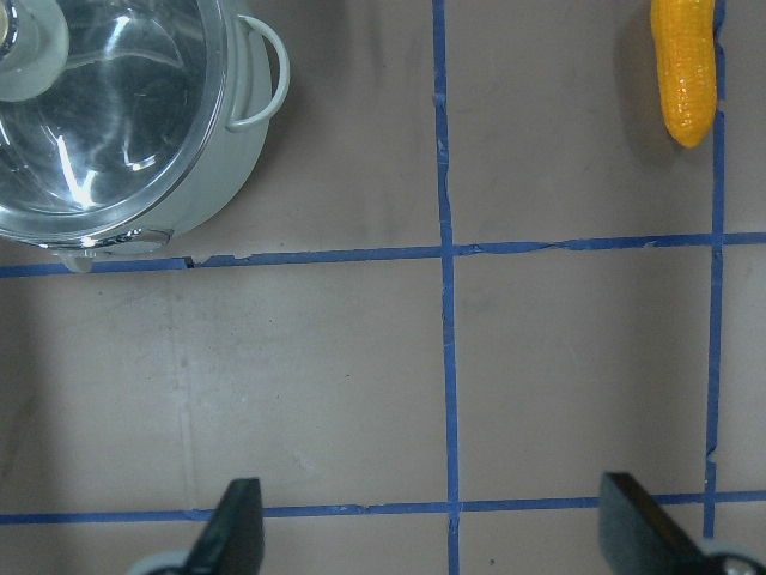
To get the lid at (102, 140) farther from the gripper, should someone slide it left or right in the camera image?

Left.

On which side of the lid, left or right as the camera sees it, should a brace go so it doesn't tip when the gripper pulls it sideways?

Right.

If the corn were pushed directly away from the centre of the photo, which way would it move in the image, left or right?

Right.

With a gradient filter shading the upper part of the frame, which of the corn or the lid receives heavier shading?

The corn.

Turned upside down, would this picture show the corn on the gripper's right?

No.

